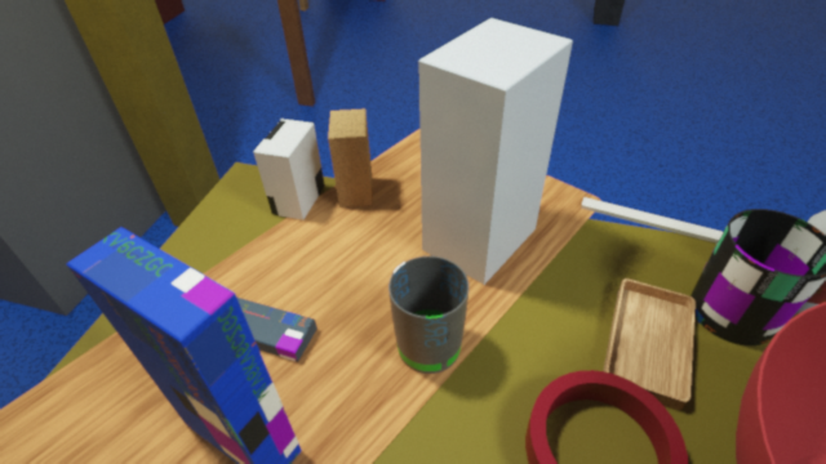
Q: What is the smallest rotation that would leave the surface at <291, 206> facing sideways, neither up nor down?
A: around 0°
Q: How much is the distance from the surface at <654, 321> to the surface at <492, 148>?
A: around 20.2 cm
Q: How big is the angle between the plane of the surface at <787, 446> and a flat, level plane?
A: around 46°
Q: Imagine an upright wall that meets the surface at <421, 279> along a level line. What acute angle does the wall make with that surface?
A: around 2°
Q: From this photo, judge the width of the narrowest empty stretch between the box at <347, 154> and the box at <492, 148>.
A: around 7.9 cm
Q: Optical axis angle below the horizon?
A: around 44°
